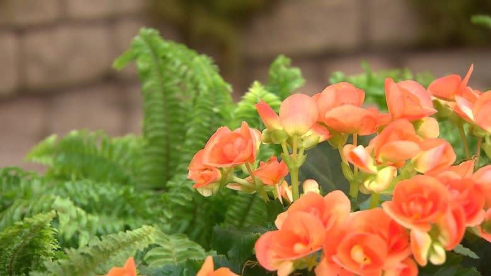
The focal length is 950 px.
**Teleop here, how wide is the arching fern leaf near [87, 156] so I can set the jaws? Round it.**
approx. 6 cm

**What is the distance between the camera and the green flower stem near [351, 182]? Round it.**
approx. 73 cm

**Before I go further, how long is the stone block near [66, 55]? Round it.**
approx. 30 cm

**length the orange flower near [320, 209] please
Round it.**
approx. 5 cm

